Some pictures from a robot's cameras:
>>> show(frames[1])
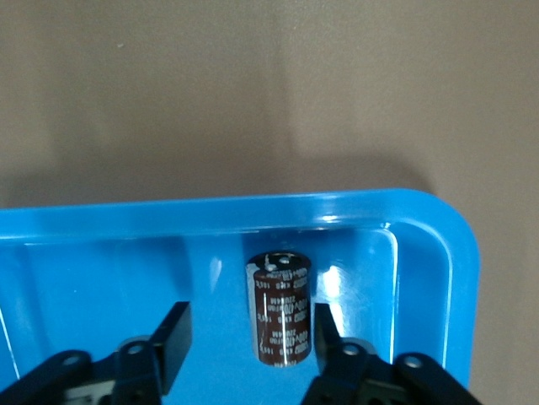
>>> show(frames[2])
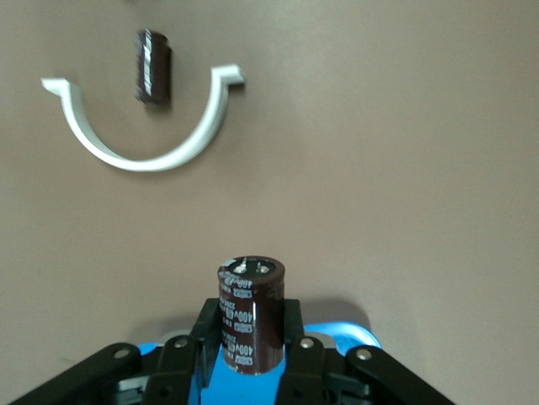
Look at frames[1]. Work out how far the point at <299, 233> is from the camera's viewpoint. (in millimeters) 163 mm
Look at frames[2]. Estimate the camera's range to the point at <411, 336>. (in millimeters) 325 mm
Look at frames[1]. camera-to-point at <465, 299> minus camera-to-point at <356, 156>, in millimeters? -20 mm
